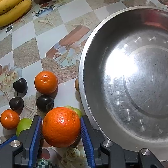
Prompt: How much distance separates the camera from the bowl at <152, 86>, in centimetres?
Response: 17.8 cm or so.

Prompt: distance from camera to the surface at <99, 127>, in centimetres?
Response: Maybe 15.0 cm.

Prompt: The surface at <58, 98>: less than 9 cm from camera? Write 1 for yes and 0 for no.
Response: 0

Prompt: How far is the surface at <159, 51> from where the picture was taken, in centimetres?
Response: Depth: 18.8 cm.

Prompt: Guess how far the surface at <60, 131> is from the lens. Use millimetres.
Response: It's about 106 mm away.

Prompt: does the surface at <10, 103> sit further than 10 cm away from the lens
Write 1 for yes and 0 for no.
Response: 1

